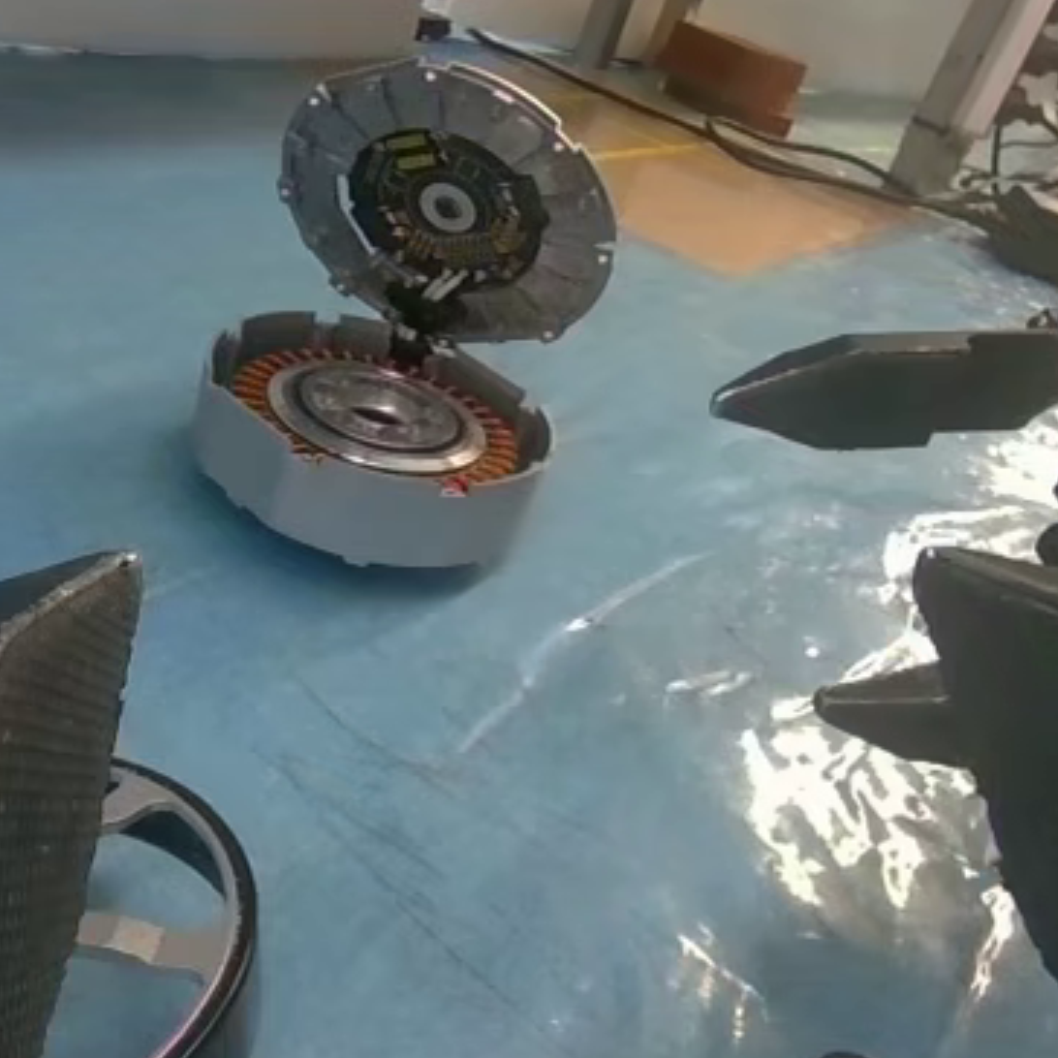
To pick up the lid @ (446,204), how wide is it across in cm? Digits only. 9.3
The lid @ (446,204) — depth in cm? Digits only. 30.3
